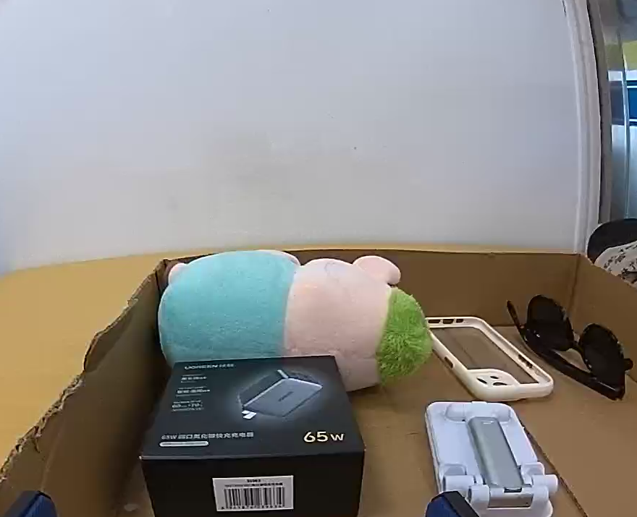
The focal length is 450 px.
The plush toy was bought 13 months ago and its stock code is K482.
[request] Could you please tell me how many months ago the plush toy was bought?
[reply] 13 months ago
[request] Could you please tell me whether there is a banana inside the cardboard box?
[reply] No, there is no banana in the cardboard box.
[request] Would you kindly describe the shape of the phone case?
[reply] It is a rectangle with rounded corners.
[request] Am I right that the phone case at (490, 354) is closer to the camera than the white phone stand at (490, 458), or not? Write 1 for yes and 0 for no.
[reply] 0
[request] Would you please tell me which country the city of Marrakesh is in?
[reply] Morocco
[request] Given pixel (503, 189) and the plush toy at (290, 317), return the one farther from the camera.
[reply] pixel (503, 189)
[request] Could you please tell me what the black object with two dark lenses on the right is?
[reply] A pair of sunglasses
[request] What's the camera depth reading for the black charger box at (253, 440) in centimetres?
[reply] 17.8
